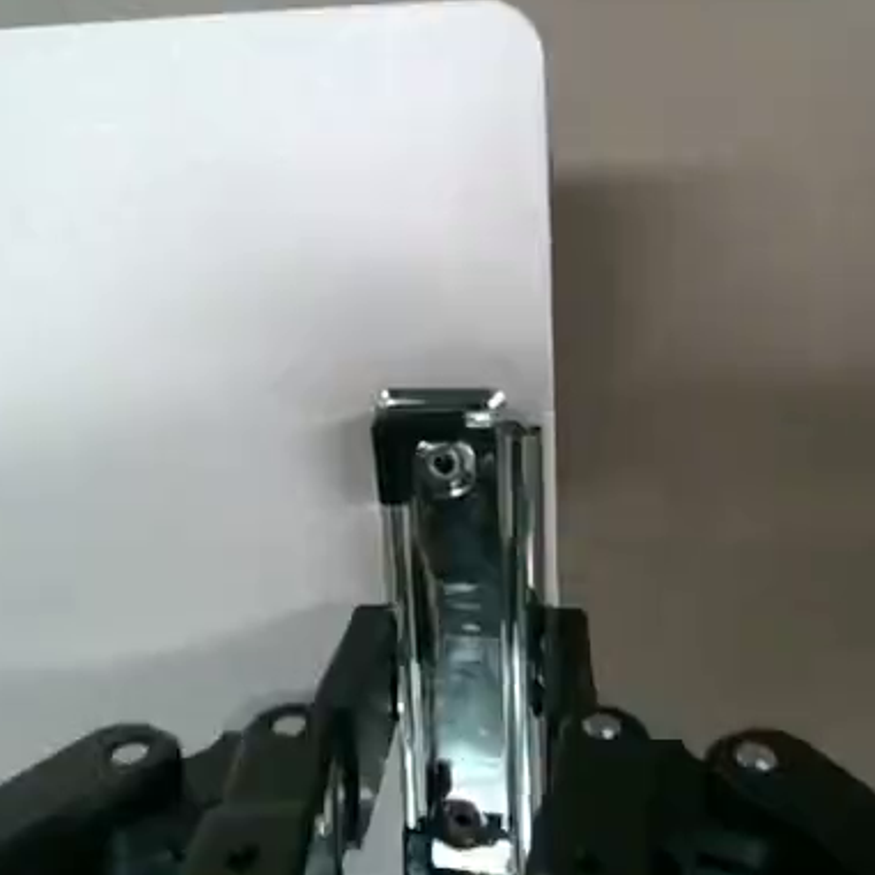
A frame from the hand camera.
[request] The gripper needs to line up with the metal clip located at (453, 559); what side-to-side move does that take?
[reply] Left: 0.1 inches.
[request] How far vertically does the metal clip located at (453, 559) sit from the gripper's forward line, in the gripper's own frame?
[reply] Up: 0.8 inches.
